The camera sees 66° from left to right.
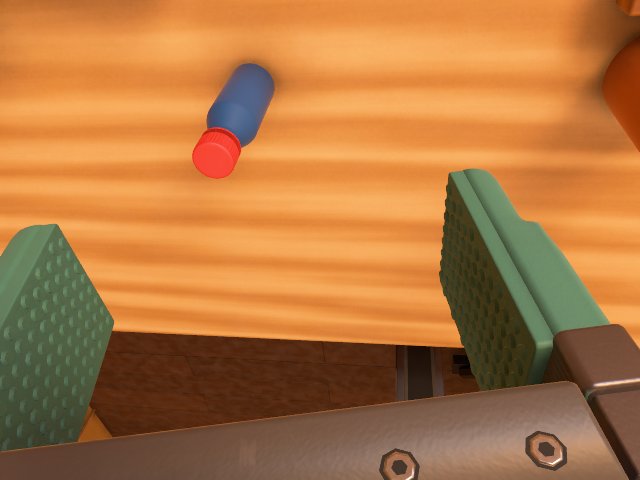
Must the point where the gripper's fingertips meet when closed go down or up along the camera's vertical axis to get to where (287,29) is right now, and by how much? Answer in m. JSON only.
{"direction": "up", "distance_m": 0.141}

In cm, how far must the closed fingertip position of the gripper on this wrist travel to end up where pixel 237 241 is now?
32.5

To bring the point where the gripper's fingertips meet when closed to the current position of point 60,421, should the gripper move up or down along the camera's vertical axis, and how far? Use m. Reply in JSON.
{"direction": "down", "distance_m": 0.037}

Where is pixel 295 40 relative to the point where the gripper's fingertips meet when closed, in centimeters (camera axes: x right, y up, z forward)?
(-0.2, 13.5, 19.2)

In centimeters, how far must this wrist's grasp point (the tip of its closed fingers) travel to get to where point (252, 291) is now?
37.0

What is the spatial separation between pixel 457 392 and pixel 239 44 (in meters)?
1.791

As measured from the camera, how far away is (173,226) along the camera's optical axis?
447 millimetres

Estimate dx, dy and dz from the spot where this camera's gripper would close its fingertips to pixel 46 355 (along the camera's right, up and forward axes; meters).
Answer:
(-0.046, -0.022, -0.023)

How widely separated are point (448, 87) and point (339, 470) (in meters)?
0.313

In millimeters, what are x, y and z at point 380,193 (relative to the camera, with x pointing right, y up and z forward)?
(49, 38, 395)

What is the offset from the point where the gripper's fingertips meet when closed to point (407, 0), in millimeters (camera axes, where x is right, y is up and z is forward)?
(68, 150, 168)

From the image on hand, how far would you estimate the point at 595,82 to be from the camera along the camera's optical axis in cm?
31.7

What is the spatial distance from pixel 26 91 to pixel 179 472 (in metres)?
0.399

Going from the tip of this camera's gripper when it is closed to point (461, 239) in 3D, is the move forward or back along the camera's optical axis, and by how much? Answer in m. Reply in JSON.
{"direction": "back", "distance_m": 0.019}

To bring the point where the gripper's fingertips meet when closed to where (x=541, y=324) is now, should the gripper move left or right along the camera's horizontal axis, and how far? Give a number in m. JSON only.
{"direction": "right", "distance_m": 0.051}

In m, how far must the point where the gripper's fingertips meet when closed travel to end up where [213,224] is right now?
0.320

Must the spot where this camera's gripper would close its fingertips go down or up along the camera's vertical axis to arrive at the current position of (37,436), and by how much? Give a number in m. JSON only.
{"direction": "down", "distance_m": 0.036}

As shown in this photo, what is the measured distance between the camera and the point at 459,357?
5.589 ft

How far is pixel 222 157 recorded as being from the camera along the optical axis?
10.55 inches

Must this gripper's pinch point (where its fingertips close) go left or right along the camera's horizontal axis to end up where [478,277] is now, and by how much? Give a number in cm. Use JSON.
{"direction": "right", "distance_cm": 4.8}
